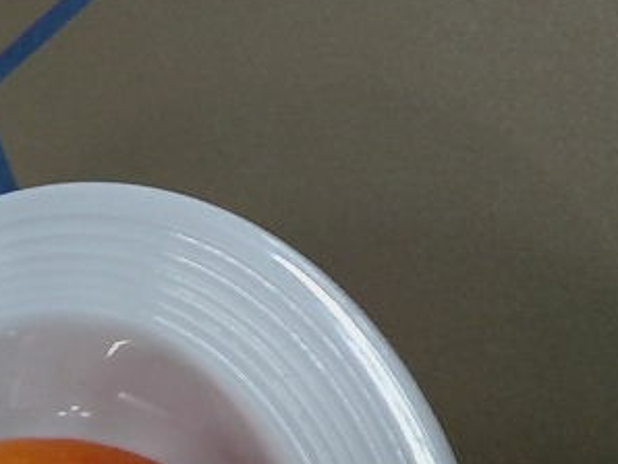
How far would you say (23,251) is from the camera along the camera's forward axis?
0.688 ft

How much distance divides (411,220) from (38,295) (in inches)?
3.28

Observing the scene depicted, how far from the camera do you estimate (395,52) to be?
0.24 m

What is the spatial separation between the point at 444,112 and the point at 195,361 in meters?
0.09

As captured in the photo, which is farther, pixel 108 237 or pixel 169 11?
pixel 169 11

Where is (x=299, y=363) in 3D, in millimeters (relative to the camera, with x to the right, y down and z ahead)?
(-2, 23, 168)

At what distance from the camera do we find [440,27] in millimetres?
236

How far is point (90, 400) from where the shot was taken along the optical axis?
0.666ft

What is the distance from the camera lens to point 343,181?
0.23m

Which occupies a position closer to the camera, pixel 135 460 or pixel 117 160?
pixel 135 460

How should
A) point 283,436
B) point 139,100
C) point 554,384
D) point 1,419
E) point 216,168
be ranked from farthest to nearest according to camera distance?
point 139,100
point 216,168
point 1,419
point 554,384
point 283,436

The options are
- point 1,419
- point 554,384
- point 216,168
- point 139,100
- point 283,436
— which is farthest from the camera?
point 139,100

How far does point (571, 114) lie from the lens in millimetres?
210

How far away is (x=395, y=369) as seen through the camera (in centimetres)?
15.8

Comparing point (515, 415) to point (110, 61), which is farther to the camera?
point (110, 61)

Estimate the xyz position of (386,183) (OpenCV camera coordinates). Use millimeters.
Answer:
(18, -11, 227)

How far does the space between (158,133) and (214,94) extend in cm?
1.9

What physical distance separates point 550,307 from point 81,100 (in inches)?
6.15

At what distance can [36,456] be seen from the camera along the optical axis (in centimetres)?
17.6

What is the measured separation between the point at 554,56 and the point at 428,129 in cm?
3.3

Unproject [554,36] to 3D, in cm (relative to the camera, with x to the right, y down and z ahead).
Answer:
(5.6, -4.5, 21.9)

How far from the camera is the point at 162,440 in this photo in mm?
196

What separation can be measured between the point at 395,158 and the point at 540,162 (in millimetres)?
36
